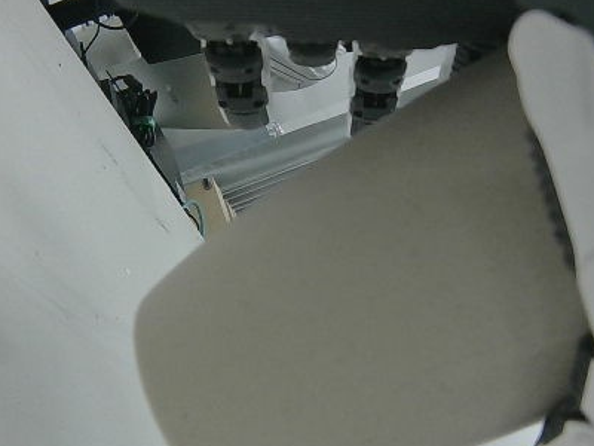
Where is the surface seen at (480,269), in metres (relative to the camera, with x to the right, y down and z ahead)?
(0.029, 0.007, 0.106)

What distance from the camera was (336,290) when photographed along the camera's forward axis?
114mm

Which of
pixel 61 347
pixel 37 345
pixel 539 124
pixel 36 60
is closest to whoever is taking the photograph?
pixel 539 124

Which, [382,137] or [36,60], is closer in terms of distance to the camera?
[382,137]

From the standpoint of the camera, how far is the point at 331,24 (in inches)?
3.53

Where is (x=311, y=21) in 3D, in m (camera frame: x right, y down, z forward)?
(0.002, -0.026, 0.089)

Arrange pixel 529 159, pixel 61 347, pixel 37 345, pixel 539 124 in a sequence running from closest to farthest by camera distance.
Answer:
pixel 539 124
pixel 529 159
pixel 37 345
pixel 61 347

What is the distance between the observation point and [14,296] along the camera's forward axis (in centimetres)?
42.8

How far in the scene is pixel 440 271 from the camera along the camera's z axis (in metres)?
0.108

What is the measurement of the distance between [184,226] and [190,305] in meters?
1.043

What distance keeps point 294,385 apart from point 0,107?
470 mm

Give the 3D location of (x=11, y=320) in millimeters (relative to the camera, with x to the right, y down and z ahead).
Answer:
(-170, 58, 412)

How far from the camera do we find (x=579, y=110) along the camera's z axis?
0.241 ft

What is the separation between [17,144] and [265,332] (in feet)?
1.513

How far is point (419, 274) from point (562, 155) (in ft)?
0.119

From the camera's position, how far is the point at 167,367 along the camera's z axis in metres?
0.130

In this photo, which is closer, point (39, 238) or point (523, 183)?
point (523, 183)

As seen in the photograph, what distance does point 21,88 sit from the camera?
1.894 ft

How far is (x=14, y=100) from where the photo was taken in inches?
21.69

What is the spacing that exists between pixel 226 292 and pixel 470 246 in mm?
44

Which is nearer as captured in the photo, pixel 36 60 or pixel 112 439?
pixel 112 439

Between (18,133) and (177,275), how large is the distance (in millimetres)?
452

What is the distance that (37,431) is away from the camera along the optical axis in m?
0.396
